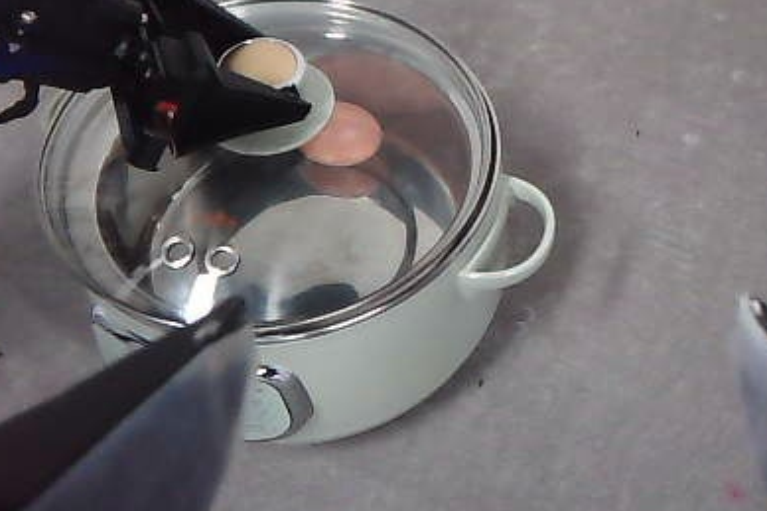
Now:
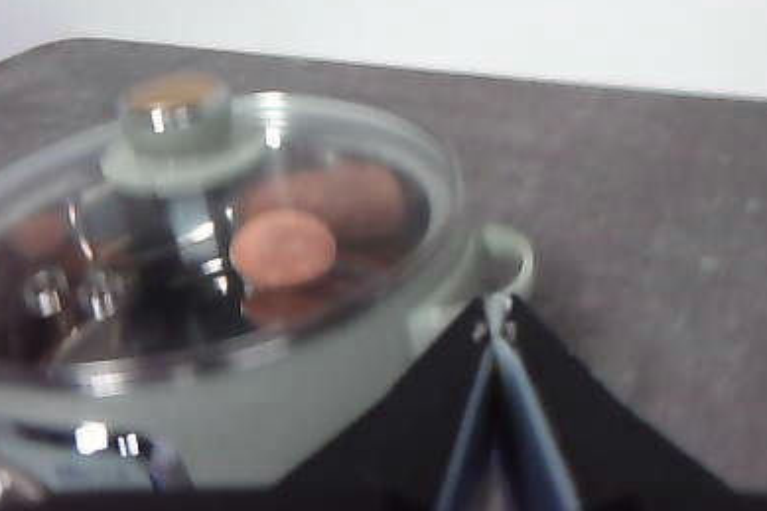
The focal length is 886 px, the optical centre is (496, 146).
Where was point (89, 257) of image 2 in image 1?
hidden
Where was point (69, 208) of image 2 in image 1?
hidden
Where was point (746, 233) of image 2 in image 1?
[727, 107]
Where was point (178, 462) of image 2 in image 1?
[297, 381]
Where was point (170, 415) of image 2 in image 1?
[292, 357]
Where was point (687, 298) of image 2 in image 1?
[668, 175]
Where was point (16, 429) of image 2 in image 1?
hidden
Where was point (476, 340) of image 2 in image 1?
on the gripper
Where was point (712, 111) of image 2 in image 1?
out of view
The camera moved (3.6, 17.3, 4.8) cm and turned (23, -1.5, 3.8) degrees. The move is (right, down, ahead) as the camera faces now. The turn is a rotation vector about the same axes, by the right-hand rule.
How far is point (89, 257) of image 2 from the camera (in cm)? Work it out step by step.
Match in image 1: hidden, so can't triangulate
Estimated depth ≈ 46.9 cm
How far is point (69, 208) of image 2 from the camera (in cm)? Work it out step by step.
Match in image 1: hidden, so can't triangulate
Estimated depth ≈ 46.2 cm
